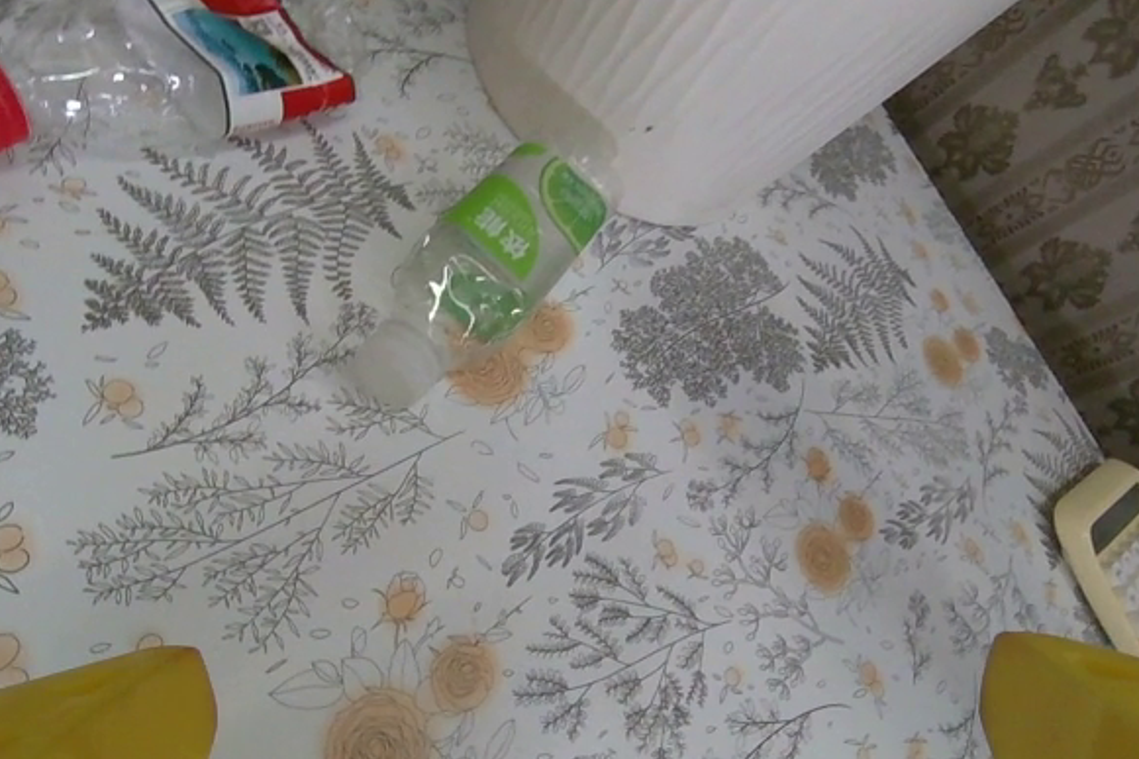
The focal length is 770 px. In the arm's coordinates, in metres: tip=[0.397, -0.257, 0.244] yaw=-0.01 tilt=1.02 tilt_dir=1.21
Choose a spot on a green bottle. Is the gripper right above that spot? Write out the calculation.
Green bottle: pixel (495, 261)
Spot straight below the gripper: (291, 753)
Offset right in the picture: about 0.045 m
Offset up in the picture: about 0.188 m
Picture right, in the arm's axes = (cos(yaw), sin(yaw)) = (cos(-0.01), sin(-0.01)) = (1.000, -0.010)
Picture up, in the arm's axes = (-sin(yaw), cos(yaw)) = (0.010, 1.000)
Move = offset right * picture right + offset up * picture up = 0.045 * (1.000, -0.010) + 0.188 * (0.010, 1.000) = (0.047, 0.188) m
New position = tip + move = (0.397, -0.257) + (0.047, 0.188) = (0.444, -0.069) m
Distance to move = sqrt(0.047^2 + 0.188^2) = 0.194 m
Lined up (within 0.02 m)? 0.194 >= 0.02, so no
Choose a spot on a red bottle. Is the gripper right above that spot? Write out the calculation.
Red bottle: pixel (142, 65)
Spot straight below the gripper: (291, 753)
Offset right in the picture: about -0.104 m
Offset up in the picture: about 0.252 m
Picture right, in the arm's axes = (cos(yaw), sin(yaw)) = (cos(-0.01), sin(-0.01)) = (1.000, -0.010)
Picture up, in the arm's axes = (-sin(yaw), cos(yaw)) = (0.010, 1.000)
Move = offset right * picture right + offset up * picture up = -0.104 * (1.000, -0.010) + 0.252 * (0.010, 1.000) = (-0.101, 0.253) m
New position = tip + move = (0.397, -0.257) + (-0.101, 0.253) = (0.296, -0.004) m
Distance to move = sqrt((-0.101)^2 + 0.253^2) = 0.272 m
Lined up (within 0.02 m)? 0.272 >= 0.02, so no
